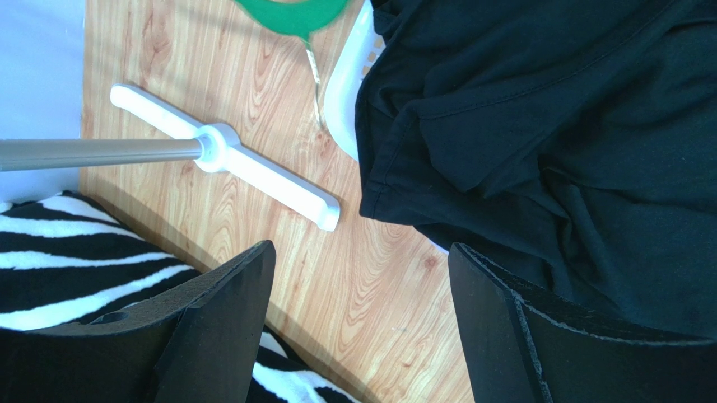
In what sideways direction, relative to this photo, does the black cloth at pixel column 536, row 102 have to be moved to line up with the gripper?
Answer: left
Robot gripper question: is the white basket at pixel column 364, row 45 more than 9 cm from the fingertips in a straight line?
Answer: yes
